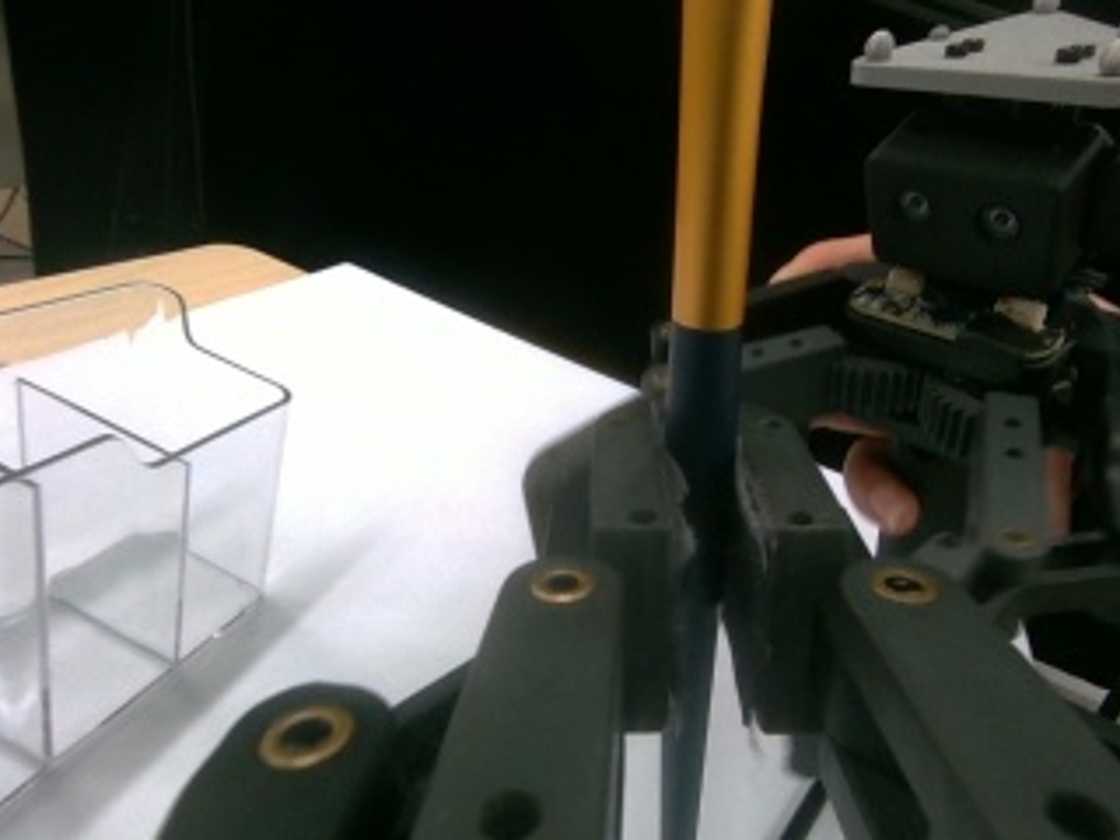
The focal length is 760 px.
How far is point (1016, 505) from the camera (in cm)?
12.5
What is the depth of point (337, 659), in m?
0.261
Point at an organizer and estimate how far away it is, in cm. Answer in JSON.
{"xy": [57, 624], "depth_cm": 18.1}
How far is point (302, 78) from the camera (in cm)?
100.8
